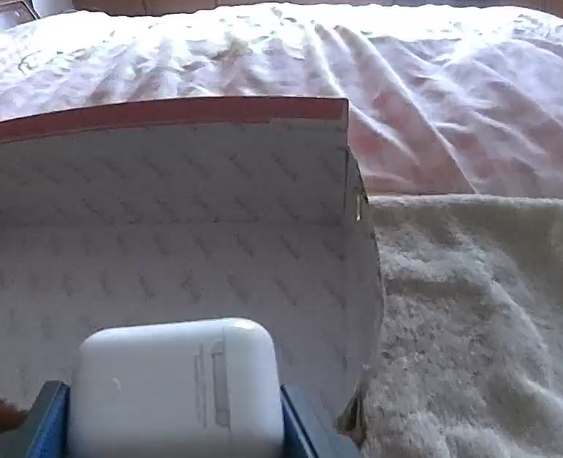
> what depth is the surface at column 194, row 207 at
10.9 inches
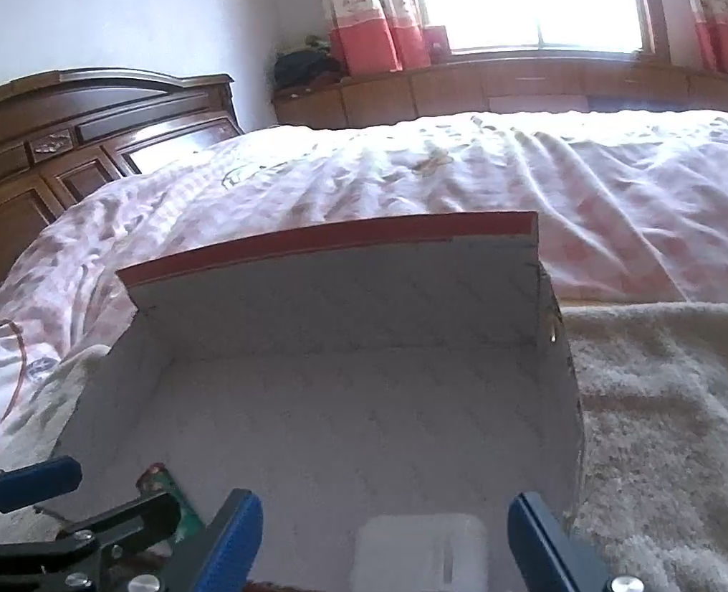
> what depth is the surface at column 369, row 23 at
84.8 inches
